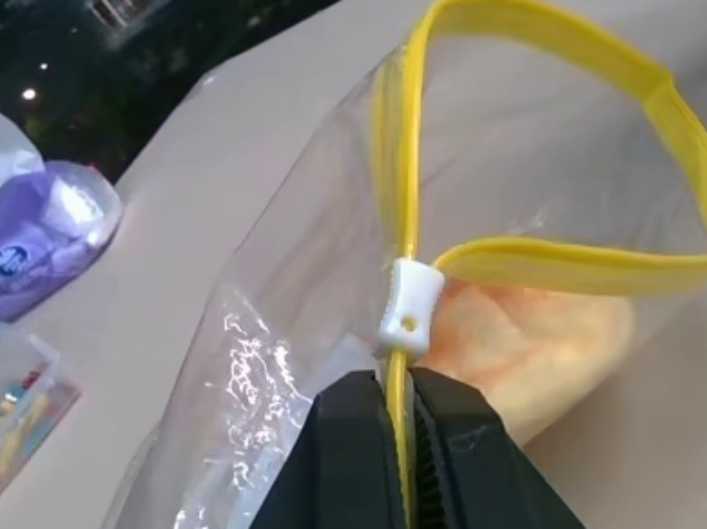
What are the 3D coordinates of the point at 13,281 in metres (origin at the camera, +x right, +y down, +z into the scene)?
(-0.256, 0.013, 0.538)

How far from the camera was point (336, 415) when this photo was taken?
0.079 metres

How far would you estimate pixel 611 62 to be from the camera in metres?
0.152

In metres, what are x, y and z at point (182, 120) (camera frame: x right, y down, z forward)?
(-0.164, -0.137, 0.708)

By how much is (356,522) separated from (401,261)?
4.3cm

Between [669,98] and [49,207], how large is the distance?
47.9cm

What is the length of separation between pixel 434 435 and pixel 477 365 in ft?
0.245

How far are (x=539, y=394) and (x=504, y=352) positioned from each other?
0.039 ft

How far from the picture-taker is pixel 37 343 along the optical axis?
45.3 cm

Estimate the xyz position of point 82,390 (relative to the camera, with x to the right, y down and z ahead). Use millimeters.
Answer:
(-148, 70, 388)

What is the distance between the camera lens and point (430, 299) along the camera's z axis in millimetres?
98

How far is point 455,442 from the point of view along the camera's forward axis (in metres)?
0.074

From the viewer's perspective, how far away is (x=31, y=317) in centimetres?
54.2

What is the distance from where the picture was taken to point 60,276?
54.3cm

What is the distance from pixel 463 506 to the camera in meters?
0.066

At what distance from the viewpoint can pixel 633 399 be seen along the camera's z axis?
7.06 inches
